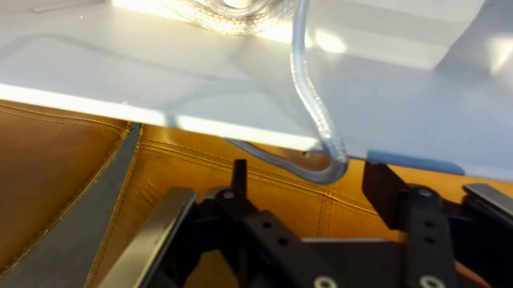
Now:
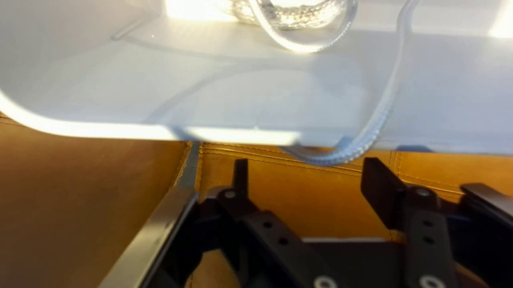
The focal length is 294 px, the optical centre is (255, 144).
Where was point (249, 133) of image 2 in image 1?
[121, 104]
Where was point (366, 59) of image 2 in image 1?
[288, 67]
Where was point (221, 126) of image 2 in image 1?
[95, 95]
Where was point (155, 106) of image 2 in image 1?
[37, 70]
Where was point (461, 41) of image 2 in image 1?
[389, 66]
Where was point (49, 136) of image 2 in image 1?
out of view
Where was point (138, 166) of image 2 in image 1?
[62, 151]
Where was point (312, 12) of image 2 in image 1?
[252, 20]
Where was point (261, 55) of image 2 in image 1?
[186, 49]
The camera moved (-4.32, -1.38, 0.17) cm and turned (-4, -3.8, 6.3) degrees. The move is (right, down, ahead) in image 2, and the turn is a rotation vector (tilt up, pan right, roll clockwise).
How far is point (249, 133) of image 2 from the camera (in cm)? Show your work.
Match in image 1: (121, 104)
Lens distortion: small
Without the rotation = (121, 104) rotated by (4, 3.8, -6.3) degrees = (138, 98)
Parallax in x = 138 - 249 = -111 px
Pixels from centre = 138 - 255 = -117 px
Depth = (focal length * move right - pixels from centre * move ahead) / parallax = (294 * (-4.32) - (-117) * 0.17) / (-111) = (-1270.08 - (-19.89)) / (-111) = -1250.19 / (-111) = 11.3 cm
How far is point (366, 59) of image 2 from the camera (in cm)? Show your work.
Match in image 1: (288, 67)
Lens distortion: small
Without the rotation = (288, 67) rotated by (4, 3.8, -6.3) degrees = (299, 39)
Parallax in x = 299 - 366 = -67 px
Pixels from centre = 299 - 255 = 44 px
Depth = (focal length * move right - pixels from centre * move ahead) / parallax = (294 * (-4.32) - 44 * 0.17) / (-67) = (-1270.08 - 7.48) / (-67) = -1277.56 / (-67) = 19.1 cm
